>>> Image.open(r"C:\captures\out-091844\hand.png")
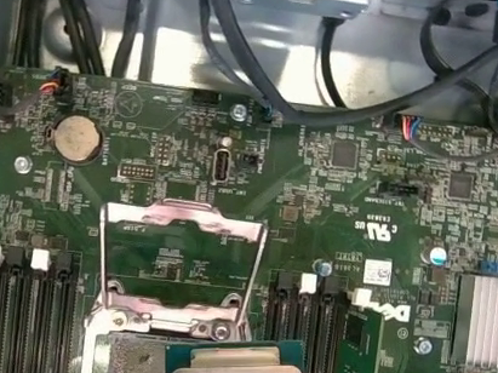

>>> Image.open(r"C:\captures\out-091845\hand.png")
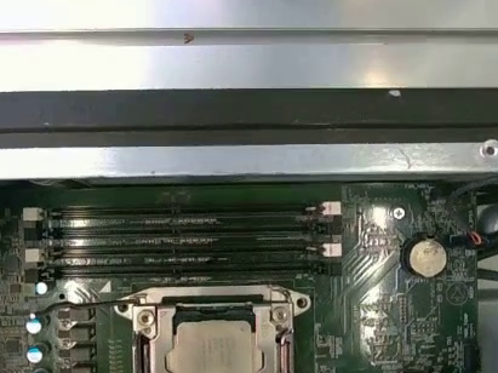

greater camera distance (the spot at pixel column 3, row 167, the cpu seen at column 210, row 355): the cpu seen at column 210, row 355
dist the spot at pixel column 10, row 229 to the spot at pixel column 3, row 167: 6 inches
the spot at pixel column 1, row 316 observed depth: 9 inches
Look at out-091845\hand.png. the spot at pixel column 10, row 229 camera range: 9 inches
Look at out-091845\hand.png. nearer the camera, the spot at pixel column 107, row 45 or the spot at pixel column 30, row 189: the spot at pixel column 30, row 189
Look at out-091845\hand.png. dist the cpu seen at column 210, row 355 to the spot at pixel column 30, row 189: 5 inches
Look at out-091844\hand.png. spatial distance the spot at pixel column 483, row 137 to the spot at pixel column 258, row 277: 5 inches
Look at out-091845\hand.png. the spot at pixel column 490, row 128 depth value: 4 inches
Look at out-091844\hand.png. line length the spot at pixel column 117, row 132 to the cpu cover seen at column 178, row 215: 2 inches
